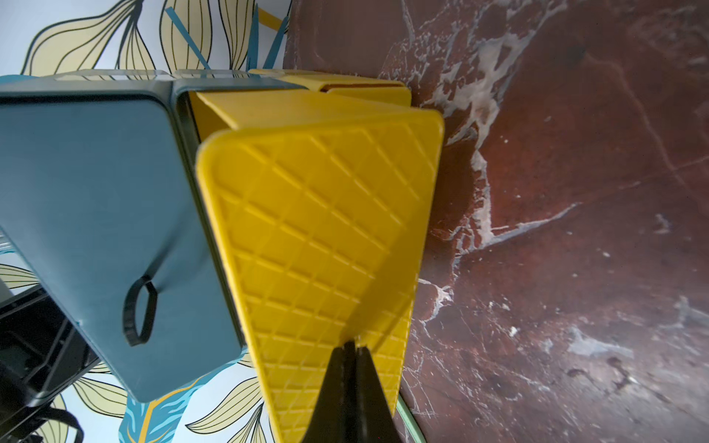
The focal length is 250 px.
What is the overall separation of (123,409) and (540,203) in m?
0.867

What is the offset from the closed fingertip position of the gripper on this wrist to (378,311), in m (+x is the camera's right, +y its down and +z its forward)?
(0.011, -0.016, 0.002)

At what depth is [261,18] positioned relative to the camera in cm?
36.4

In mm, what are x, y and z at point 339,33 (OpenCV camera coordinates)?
(-8, -170, 247)

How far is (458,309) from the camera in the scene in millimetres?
195

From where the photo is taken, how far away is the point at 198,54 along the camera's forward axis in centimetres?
38.0

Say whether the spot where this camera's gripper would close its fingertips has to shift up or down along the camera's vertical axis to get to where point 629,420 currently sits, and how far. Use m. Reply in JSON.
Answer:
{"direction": "down", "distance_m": 0.038}

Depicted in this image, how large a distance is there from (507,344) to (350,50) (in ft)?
0.854

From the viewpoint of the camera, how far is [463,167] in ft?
0.532

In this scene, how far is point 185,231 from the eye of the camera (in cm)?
14.1

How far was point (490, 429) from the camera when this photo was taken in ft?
0.642

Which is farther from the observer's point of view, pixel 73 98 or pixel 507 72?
pixel 507 72

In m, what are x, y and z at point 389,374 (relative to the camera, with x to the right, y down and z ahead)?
(0.021, 0.075, 0.127)

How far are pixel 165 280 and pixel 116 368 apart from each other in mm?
66

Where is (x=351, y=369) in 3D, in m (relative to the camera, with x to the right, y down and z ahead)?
(0.001, 0.048, 0.084)

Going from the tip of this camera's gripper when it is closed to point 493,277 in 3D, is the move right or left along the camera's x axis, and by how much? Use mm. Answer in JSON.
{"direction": "right", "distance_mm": 94}

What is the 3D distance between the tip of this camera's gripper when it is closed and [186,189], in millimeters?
113

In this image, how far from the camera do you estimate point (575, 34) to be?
0.103m

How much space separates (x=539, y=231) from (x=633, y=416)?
87 mm

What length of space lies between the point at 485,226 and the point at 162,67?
0.481 metres

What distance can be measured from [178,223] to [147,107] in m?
0.055

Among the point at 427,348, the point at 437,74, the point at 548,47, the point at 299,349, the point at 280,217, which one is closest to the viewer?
the point at 280,217

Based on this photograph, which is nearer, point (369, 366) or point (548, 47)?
point (369, 366)

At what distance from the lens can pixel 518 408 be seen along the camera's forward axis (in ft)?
0.554

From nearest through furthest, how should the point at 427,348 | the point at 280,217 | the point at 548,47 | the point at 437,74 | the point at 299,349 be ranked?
the point at 280,217
the point at 299,349
the point at 548,47
the point at 437,74
the point at 427,348

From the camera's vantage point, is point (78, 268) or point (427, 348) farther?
point (427, 348)

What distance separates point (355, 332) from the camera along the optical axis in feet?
0.310
